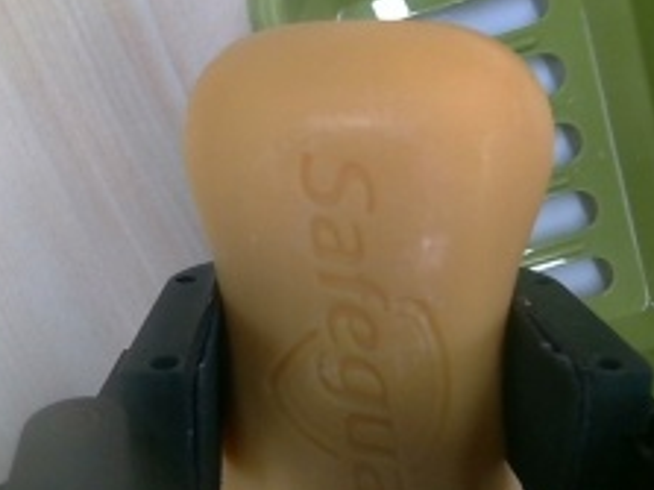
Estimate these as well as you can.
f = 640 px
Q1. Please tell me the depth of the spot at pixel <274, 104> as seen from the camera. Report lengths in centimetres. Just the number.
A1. 7

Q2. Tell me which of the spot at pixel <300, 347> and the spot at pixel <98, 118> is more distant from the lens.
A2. spot at pixel <98, 118>

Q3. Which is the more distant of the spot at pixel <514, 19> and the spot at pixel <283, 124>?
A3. spot at pixel <514, 19>

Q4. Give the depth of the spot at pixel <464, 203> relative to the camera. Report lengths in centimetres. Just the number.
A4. 7

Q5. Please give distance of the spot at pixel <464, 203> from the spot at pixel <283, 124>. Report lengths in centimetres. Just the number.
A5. 2

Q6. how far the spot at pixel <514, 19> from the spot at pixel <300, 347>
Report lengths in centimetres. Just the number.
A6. 12

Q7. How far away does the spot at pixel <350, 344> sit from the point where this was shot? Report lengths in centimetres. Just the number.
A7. 7

